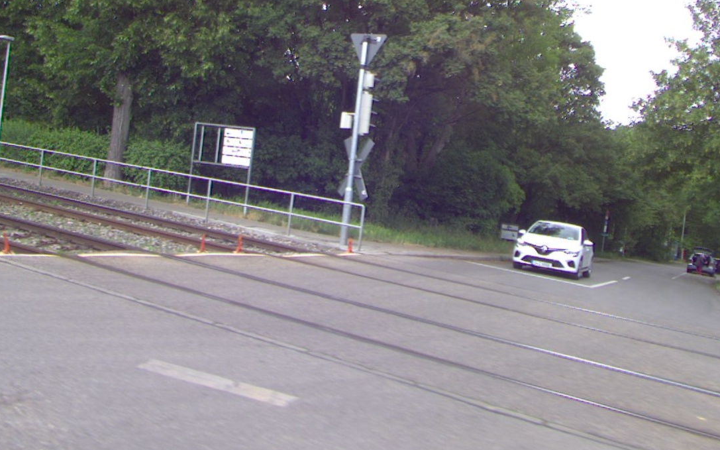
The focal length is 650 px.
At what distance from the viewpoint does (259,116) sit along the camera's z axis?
842 inches

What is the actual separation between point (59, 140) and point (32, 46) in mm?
3948

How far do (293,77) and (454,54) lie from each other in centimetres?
462

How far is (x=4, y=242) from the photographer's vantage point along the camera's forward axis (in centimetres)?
868

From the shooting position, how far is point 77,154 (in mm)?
19888

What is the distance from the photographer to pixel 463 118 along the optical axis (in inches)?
857

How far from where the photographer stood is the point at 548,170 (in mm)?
38902

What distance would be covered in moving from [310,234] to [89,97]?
11.5m

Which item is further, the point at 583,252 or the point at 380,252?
the point at 583,252

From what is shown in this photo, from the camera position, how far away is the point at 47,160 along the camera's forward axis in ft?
67.9

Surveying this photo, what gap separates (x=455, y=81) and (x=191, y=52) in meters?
7.57

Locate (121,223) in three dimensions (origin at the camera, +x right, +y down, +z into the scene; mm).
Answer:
(-4648, -35, 12612)

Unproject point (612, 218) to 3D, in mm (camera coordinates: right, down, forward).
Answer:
(21047, -579, 55460)

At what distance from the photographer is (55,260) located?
7845 millimetres

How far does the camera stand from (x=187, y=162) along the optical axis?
18886mm

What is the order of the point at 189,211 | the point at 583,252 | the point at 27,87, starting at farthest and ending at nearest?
the point at 27,87, the point at 583,252, the point at 189,211

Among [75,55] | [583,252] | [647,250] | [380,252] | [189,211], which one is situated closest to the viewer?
[380,252]

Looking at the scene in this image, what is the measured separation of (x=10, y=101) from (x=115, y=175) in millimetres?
5602

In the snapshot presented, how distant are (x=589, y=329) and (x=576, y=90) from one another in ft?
115

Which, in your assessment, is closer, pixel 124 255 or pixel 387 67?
pixel 124 255

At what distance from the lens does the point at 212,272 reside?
8716 millimetres

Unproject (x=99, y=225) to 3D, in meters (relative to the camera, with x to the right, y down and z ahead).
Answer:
(-5.16, 0.01, 12.80)

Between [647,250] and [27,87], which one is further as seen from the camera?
[647,250]
